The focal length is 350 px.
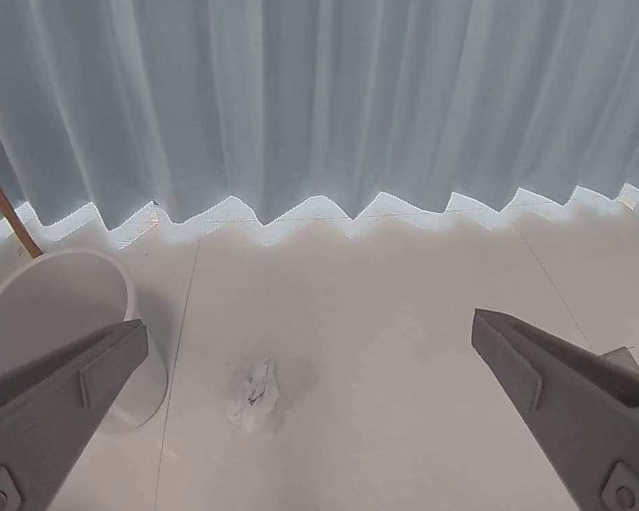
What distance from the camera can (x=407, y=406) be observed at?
0.567 meters

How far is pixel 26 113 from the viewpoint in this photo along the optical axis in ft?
1.894

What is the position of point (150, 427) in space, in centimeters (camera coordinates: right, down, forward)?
(-26.6, 29.2, 54.2)

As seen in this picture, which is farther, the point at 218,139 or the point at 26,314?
the point at 218,139

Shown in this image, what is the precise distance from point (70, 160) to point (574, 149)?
1228mm

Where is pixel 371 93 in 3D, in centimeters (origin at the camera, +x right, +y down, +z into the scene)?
(9.5, -28.3, 57.9)

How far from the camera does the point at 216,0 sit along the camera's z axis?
0.491 meters

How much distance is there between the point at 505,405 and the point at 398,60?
0.623 metres

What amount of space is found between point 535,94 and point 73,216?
1150 mm

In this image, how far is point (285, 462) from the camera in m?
0.516

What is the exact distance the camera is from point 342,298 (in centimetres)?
70.6

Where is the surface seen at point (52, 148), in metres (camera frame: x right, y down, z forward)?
(-0.621, -0.211, 0.670)

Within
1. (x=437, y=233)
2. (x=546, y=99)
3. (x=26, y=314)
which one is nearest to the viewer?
(x=26, y=314)

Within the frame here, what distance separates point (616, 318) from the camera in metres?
0.616

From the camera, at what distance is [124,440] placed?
522mm

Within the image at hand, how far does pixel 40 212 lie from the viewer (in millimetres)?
736

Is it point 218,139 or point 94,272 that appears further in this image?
point 218,139

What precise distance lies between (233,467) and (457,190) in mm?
720

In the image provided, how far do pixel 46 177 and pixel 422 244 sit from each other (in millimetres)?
891

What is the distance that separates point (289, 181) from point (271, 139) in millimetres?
133

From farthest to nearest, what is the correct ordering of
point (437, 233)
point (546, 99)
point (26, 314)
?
point (437, 233)
point (546, 99)
point (26, 314)

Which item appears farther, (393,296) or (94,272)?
(393,296)

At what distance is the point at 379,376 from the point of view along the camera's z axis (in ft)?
1.980
